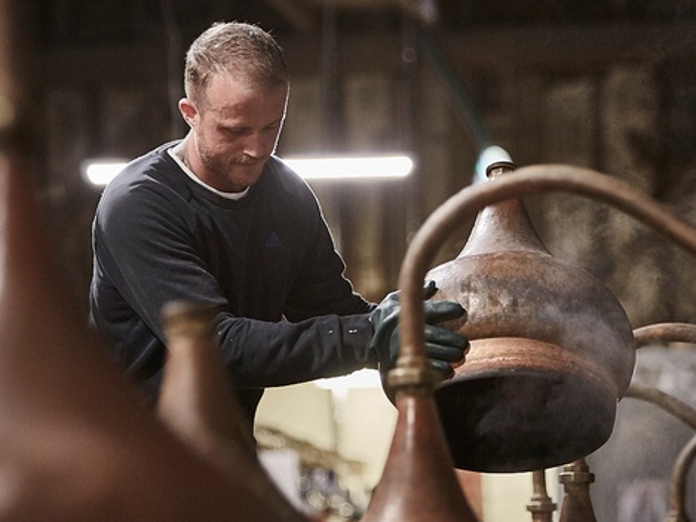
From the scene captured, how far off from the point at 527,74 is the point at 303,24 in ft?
6.00

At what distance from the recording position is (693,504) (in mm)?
11339

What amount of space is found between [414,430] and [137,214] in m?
1.09

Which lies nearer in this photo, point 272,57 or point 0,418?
point 0,418

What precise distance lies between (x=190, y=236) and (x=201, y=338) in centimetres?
110

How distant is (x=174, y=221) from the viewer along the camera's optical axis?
7.63 feet

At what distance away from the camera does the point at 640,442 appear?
36.3 feet

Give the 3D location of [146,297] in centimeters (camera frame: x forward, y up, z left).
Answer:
(221, -5, 28)

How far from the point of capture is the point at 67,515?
2.86 feet

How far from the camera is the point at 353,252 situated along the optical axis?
40.8 ft

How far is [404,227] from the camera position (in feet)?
40.5

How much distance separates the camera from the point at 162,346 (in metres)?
2.34

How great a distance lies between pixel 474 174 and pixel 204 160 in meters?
9.54

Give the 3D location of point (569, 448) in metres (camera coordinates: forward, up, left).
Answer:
(1.89, -0.23, -0.27)

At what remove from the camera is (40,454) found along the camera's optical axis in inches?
34.6

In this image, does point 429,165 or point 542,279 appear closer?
point 542,279

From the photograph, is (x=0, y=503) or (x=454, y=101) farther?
(x=454, y=101)

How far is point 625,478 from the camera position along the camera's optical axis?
436 inches

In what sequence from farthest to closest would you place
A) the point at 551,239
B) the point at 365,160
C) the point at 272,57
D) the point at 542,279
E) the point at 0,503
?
the point at 551,239 → the point at 365,160 → the point at 272,57 → the point at 542,279 → the point at 0,503

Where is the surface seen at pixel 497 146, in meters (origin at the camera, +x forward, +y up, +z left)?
(12.19, 0.90, -1.17)

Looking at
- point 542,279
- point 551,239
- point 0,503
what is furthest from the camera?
point 551,239

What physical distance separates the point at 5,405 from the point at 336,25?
471 inches

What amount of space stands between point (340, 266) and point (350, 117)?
998cm
